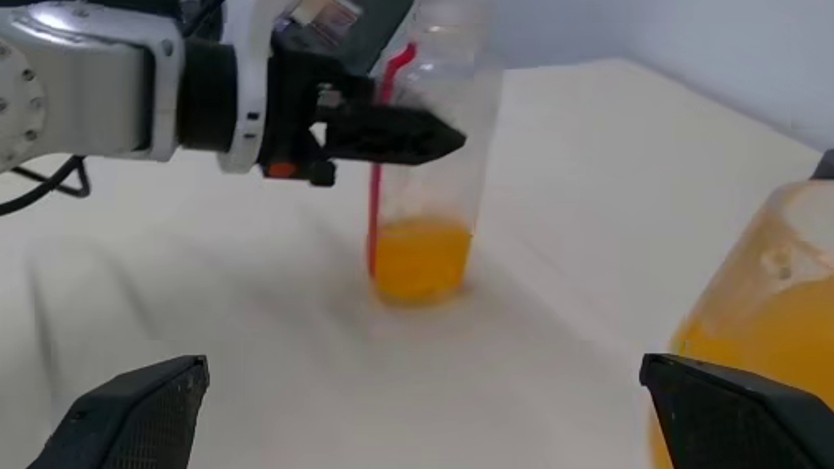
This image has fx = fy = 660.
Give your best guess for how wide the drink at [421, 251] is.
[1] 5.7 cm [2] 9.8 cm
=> [1] 5.7 cm
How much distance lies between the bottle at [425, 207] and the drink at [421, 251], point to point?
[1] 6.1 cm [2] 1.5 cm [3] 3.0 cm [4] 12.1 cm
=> [3] 3.0 cm
